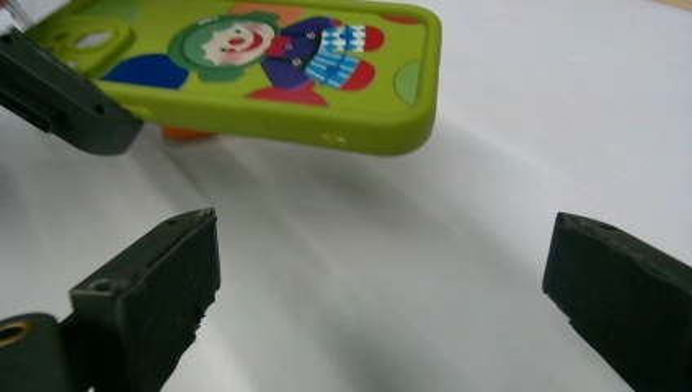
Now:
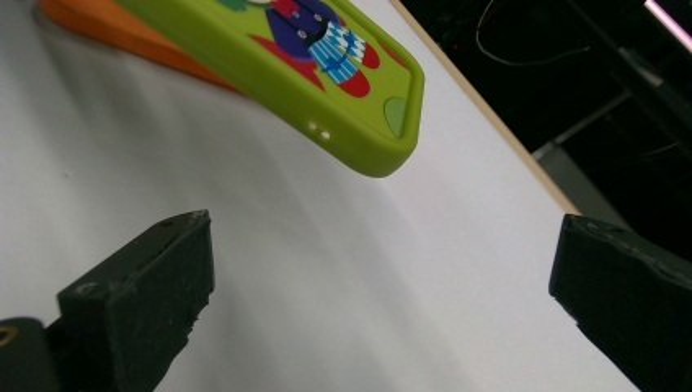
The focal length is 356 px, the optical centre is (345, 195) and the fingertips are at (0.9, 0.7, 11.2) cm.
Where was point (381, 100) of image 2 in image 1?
[390, 76]
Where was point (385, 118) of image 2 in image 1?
[397, 92]
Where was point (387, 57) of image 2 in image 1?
[394, 26]
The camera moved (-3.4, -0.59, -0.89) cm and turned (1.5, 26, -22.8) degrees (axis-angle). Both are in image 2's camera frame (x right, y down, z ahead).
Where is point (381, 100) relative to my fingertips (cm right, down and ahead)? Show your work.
In image 1: (390, 76)
Lens distortion: small
Without the rotation = (390, 76) rotated by (-1.5, -26, 22.8) degrees = (272, 79)
Disparity in x = 272 − 381 = -109 px
Pixels from centre = 272 − 345 = -73 px
Depth = (focal length × move right − pixels from centre × move ahead) ÷ disparity = (356 × (-3.4) − (-73) × (-0.89)) ÷ (-109) = (-1210.4 − 64.97) ÷ (-109) = -1275.37 ÷ (-109) = 11.7 cm
Right of the camera = (x − centre x) × depth ÷ focal length = (381 − 345) × 11.7 ÷ 356 = 1.2 cm
Down from the camera = (y − centre y) × depth ÷ focal length = (100 − 195) × 11.7 ÷ 356 = -3.1 cm
From the fingertips = (right, down, depth) − fingertips = (1.2, -3.1, 11.7) − (0.9, 0.7, 11.2) = (0.3, -3.8, 0.5) cm
Between the fingers? no
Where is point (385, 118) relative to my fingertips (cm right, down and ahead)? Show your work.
In image 1: (397, 92)
Lens distortion: small
Without the rotation = (397, 92) rotated by (-1.5, -26, 22.8) degrees = (272, 97)
Disparity in x = 272 − 385 = -113 px
Pixels from centre = 272 − 345 = -73 px
Depth = (focal length × move right − pixels from centre × move ahead) ÷ disparity = (356 × (-3.4) − (-73) × (-0.89)) ÷ (-113) = (-1210.4 − 64.97) ÷ (-113) = -1275.37 ÷ (-113) = 11.3 cm
Right of the camera = (x − centre x) × depth ÷ focal length = (385 − 345) × 11.3 ÷ 356 = 1.3 cm
Down from the camera = (y − centre y) × depth ÷ focal length = (118 − 195) × 11.3 ÷ 356 = -2.4 cm
From the fingertips = (right, down, depth) − fingertips = (1.3, -2.4, 11.3) − (0.9, 0.7, 11.2) = (0.4, -3.1, 0.1) cm
Between the fingers? no
